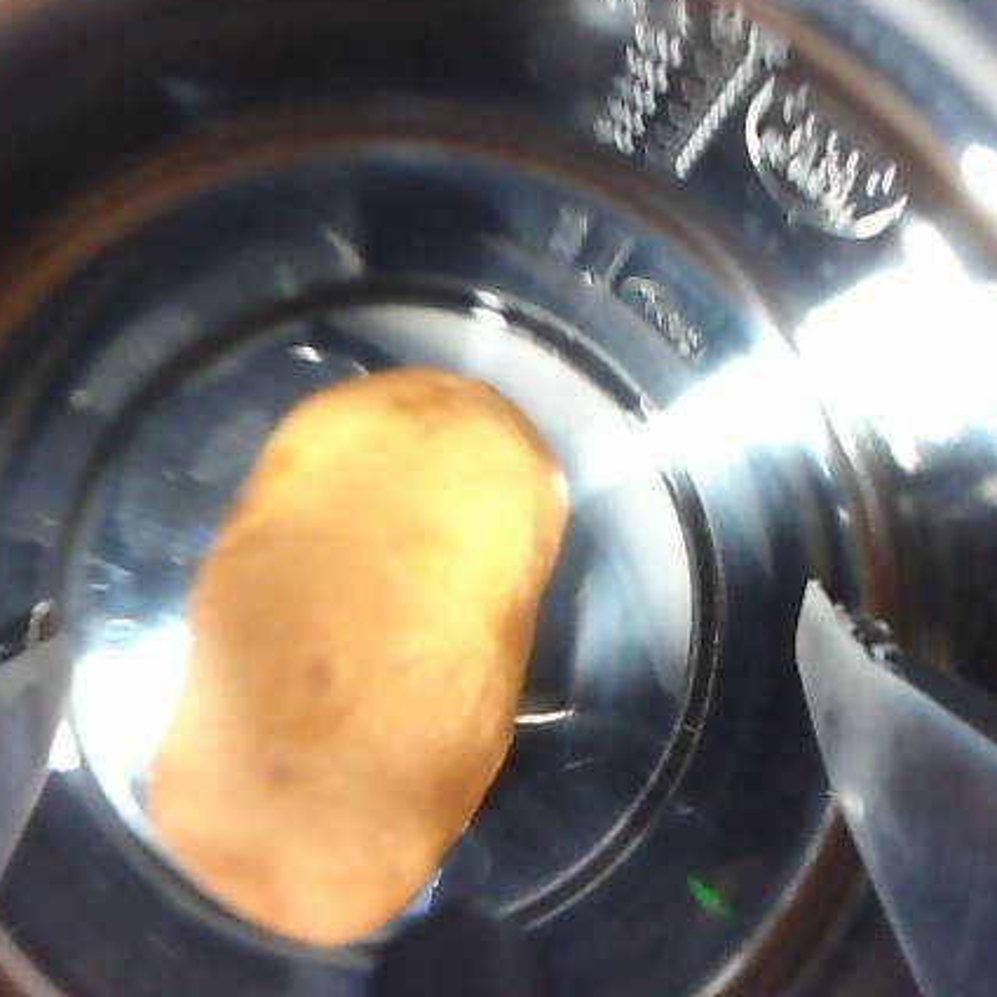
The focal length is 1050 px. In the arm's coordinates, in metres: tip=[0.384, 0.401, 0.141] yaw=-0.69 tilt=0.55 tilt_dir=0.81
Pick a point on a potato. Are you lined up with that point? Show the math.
Potato: pixel (364, 646)
Where the gripper would land: (433, 633)
Error right in the picture ≈ -0.010 m
Error up in the picture ≈ -0.002 m
Picture right, in the arm's axes = (cos(yaw), sin(yaw)) = (cos(-0.69), sin(-0.69)) = (0.771, -0.637)
Picture up, in the arm's axes = (-sin(yaw), cos(yaw)) = (0.637, 0.771)
Move = error right * picture right + error up * picture up = -0.010 * (0.771, -0.637) + (-0.002) * (0.637, 0.771) = (-0.009, 0.005) m
Target = tip + move = (0.384, 0.401) + (-0.009, 0.005) = (0.375, 0.406) m
Distance to move = sqrt((-0.009)^2 + 0.005^2) = 0.010 m
Lined up (within 0.02 m)? 0.010 < 0.02, so yes
